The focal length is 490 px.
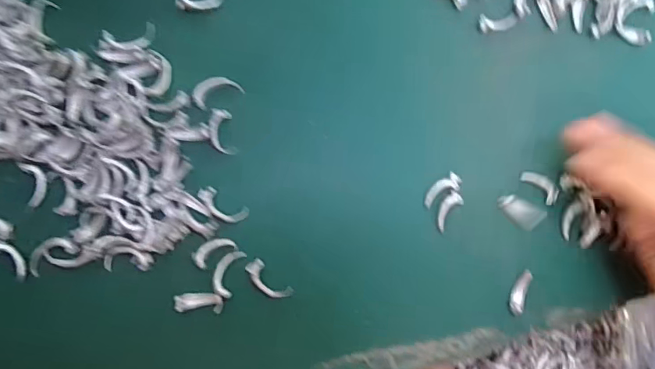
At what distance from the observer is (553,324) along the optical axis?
0.25 m

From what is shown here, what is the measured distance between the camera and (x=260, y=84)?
0.816 feet

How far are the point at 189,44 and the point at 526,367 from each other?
0.26 m

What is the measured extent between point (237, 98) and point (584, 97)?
182 mm

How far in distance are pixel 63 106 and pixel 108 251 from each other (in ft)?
0.23

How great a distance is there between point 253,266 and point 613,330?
24.3 centimetres

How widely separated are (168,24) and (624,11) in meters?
0.24

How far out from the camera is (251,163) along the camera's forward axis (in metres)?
0.25

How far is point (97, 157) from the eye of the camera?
9.32 inches

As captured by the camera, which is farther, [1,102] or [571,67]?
[571,67]

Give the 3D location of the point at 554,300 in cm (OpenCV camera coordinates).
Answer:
(11.6, 5.9, 24.9)

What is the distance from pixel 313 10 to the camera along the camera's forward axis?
254 millimetres

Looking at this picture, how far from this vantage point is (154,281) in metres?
0.24

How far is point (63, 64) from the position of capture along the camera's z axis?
236mm

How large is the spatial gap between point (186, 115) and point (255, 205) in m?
0.05

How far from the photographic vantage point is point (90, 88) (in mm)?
237

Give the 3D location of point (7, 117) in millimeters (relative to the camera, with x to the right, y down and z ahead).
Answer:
(-146, -31, 233)

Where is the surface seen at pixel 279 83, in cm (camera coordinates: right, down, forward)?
(-2.4, -5.1, 25.0)

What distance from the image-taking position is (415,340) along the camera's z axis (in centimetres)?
24.6
